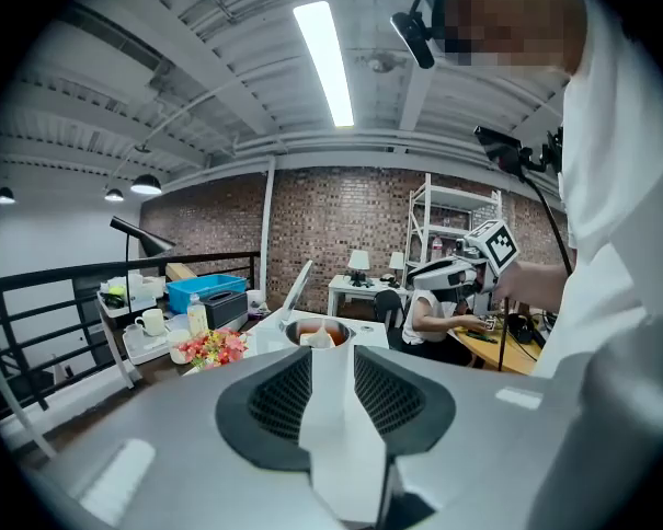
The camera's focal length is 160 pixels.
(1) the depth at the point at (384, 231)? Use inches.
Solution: about 89.9 in
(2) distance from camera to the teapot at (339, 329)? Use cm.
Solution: about 36.3 cm
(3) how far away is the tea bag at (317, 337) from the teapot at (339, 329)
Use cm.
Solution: about 5.5 cm
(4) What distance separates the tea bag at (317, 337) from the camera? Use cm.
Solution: about 33.9 cm
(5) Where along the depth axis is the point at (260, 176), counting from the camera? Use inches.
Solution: about 102.0 in
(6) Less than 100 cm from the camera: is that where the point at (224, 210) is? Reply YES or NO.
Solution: NO
